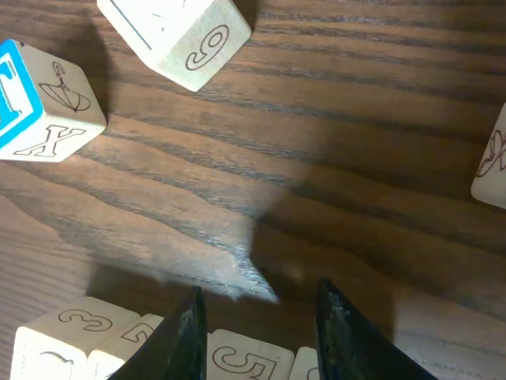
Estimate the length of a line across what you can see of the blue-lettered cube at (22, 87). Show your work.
True size ≈ 4.5 cm
Edges: (2, 43), (56, 161)
Size in pixels = sqrt((56 - 2)^2 + (161 - 43)^2) = 130 px
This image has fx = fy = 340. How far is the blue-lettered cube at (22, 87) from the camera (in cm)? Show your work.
Depth = focal length * true size / size in pixels = 340 * 4.5 / 130 = 11.8 cm
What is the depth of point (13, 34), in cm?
15.0
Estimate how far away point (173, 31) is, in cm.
9.4
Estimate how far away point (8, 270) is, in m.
0.154
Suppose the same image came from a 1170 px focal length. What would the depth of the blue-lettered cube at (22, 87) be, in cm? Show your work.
Depth = focal length * true size / size in pixels = 1170 * 4.5 / 130 = 40.5 cm
